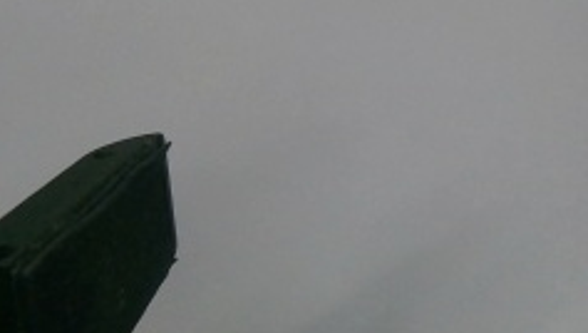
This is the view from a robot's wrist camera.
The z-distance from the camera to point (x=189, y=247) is 186 millimetres.
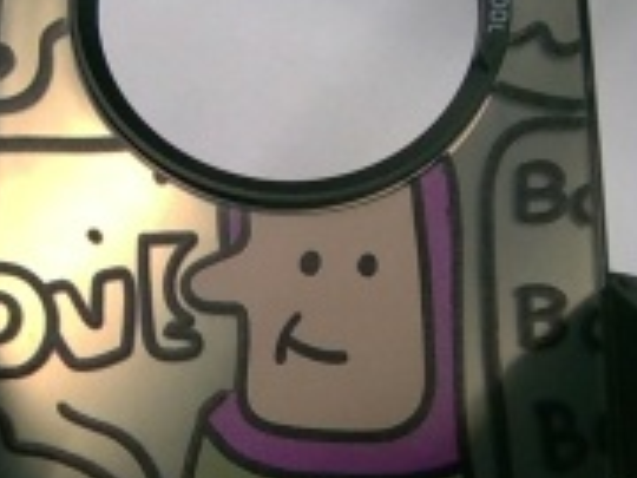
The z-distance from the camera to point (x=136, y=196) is 85 millimetres.
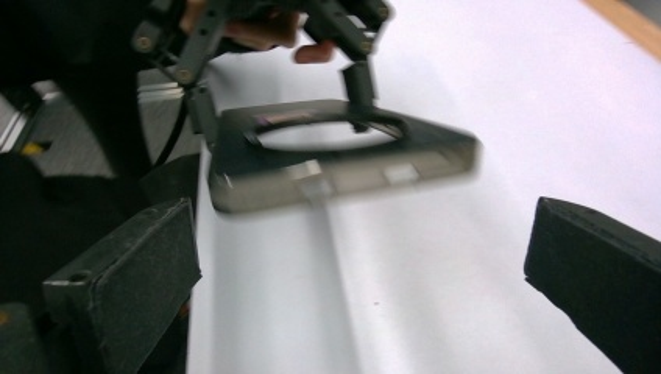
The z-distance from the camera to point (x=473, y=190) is 272 millimetres.
